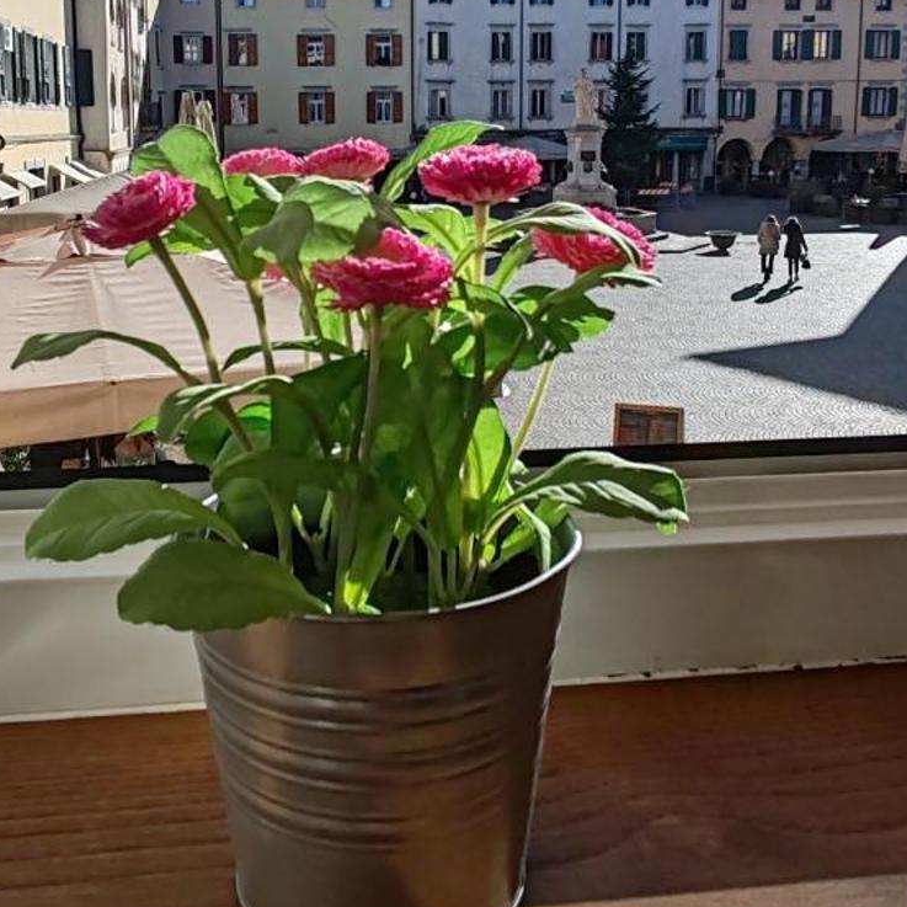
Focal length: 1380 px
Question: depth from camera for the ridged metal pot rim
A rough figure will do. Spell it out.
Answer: Forty-two centimetres

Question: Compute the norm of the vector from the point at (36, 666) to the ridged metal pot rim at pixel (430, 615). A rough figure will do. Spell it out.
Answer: Twenty-eight centimetres

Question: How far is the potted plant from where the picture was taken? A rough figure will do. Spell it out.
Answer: Forty-six centimetres

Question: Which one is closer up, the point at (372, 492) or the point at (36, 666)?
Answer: The point at (372, 492)

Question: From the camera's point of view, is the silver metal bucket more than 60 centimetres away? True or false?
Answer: False

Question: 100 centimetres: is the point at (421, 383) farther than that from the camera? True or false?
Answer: False

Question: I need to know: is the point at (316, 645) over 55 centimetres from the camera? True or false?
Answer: False

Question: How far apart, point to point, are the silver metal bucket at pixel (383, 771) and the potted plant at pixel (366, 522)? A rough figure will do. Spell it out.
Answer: Eight centimetres

